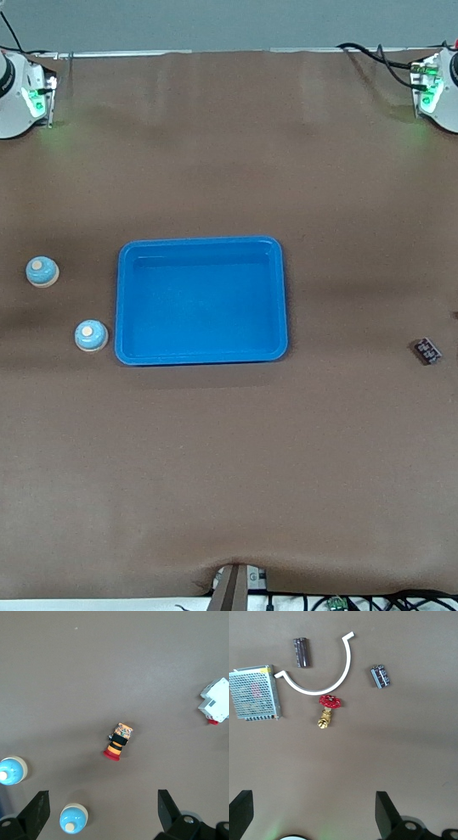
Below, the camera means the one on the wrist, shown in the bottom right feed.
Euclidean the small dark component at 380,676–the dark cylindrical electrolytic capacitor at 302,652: 0.178 m
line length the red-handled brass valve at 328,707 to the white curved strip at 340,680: 0.069 m
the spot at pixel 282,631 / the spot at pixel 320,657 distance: 0.103 m
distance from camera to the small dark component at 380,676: 0.462 m
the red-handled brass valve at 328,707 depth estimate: 0.483 m
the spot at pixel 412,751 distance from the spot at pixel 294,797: 0.356 m
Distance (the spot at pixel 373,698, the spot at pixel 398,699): 0.058 m
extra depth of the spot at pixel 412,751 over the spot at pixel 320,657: 0.074 m
